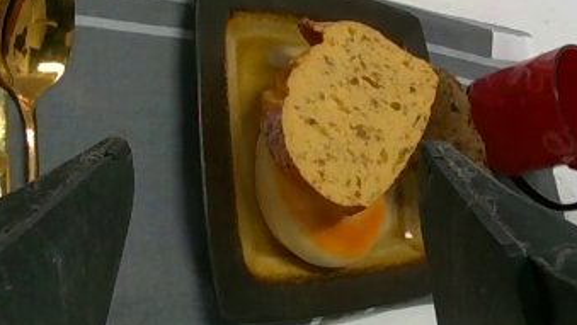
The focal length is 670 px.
(1) Quick check: fingertips to the red cup, along the approach axis, how far? Reply in plain English.
Solution: 20.6 cm ahead.
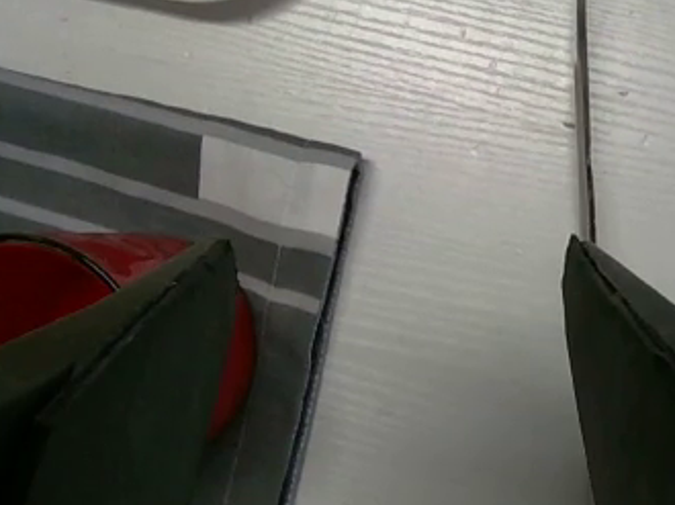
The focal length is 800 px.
(2) Quick check: fingertips to the red cup, along the approach axis, how far? Reply in plain English.
Solution: 4.5 cm ahead.
